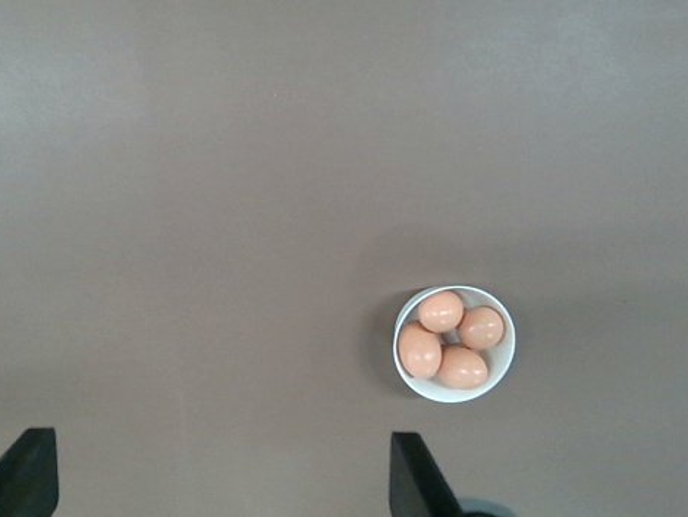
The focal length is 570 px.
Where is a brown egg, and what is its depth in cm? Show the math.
Position in the image: (417, 345)
Endpoints: (419, 323), (419, 376)
Size in pixels = 376 - 323 = 53 px
True size ≈ 5.0 cm
Depth = focal length × true size / size in pixels = 570 × 5.0 / 53 = 53.8 cm
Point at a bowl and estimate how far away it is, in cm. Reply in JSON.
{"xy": [499, 356], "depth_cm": 55.2}
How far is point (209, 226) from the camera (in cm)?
57.2
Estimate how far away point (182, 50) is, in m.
0.54
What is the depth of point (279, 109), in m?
0.55
